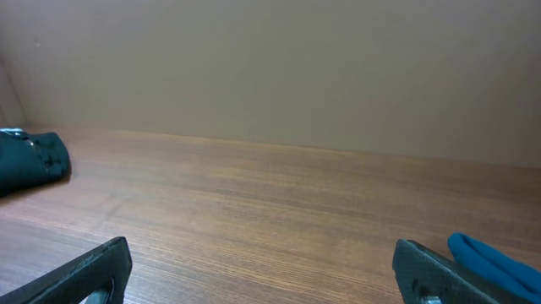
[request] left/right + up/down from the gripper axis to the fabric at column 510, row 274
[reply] Right: 25 cm, then down: 16 cm.
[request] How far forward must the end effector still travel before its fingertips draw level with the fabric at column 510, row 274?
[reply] ~14 cm.
